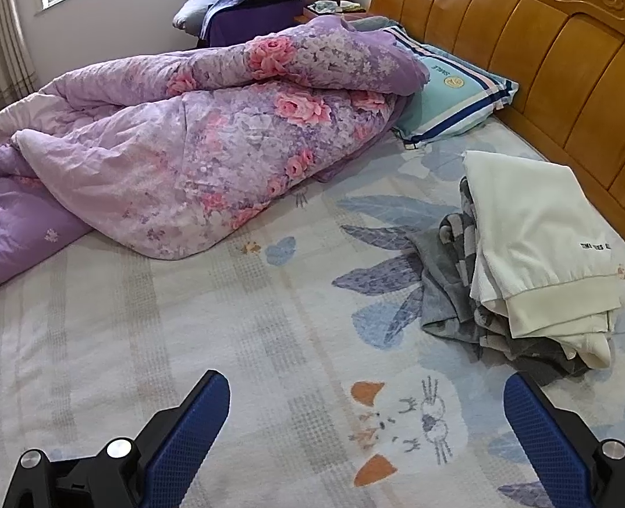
**Depth check: is the striped teal pillow @ (455, 95) in front of the point at (320, 461) from the camera's point of view? Write 1 for yes and 0 for no.**
0

**How far from the camera would you say the rumpled purple floral quilt @ (163, 162) is (m)?**
about 0.701 m

**Which has the larger distance to the camera, the folded cream garment @ (532, 238) or the crumpled grey garment @ (448, 290)?**
the crumpled grey garment

**which is nearer, the point at (397, 159) or the point at (173, 357)**
the point at (173, 357)

**Straight-line distance, the folded cream garment @ (532, 238) to the striped teal pillow @ (455, 95) (m)?**
about 0.616 m

